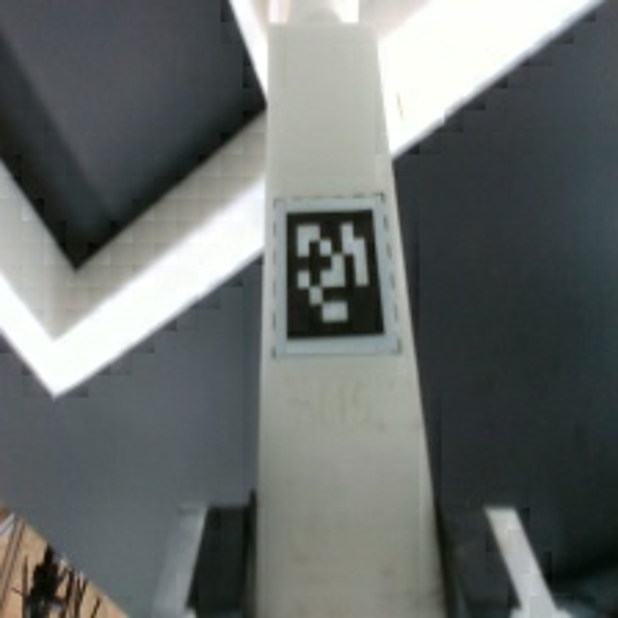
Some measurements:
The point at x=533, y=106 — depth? 21.1 centimeters.
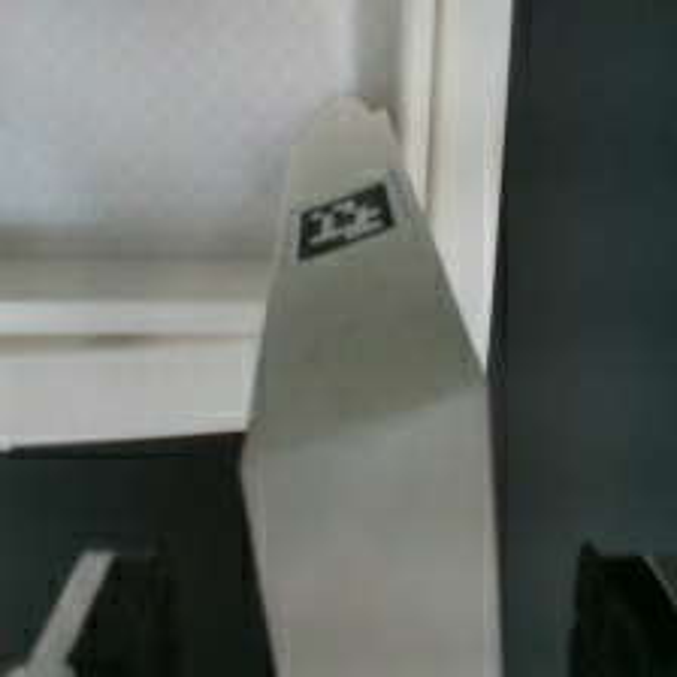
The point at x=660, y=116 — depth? 18.6 centimeters.
